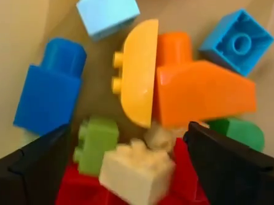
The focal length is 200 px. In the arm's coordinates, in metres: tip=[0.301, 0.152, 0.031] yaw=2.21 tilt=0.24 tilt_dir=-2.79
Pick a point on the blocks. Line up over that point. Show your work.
Blocks: pixel (145, 100)
Going straight down, the gripper lands at: (118, 113)
Error right in the picture: about 0.012 m
Error up in the picture: about 0.015 m
Picture right, in the arm's axes = (cos(yaw), sin(yaw)) = (cos(2.21), sin(2.21)) = (-0.597, 0.803)
Picture up, in the arm's axes = (-sin(yaw), cos(yaw)) = (-0.803, -0.597)
Move = error right * picture right + error up * picture up = 0.012 * (-0.597, 0.803) + 0.015 * (-0.803, -0.597) = (-0.019, 0.001) m
Goal = tip + move = (0.301, 0.152) + (-0.019, 0.001) = (0.282, 0.153) m
Distance to move = sqrt((-0.019)^2 + 0.001^2) = 0.019 m
Lined up already (within 0.02 m)? 0.019 < 0.02, so yes
